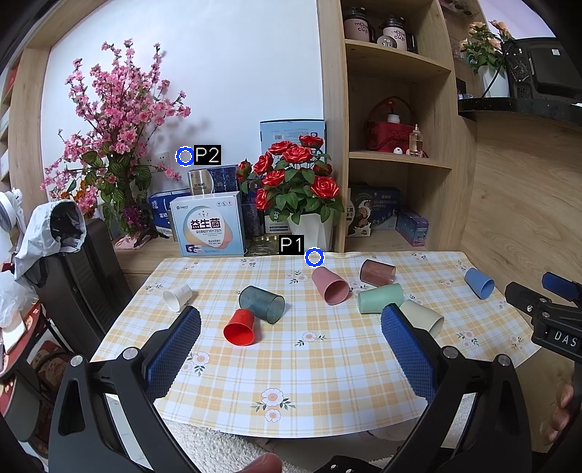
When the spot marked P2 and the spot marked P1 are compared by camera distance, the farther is the spot marked P2.
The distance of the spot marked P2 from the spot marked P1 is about 80cm.
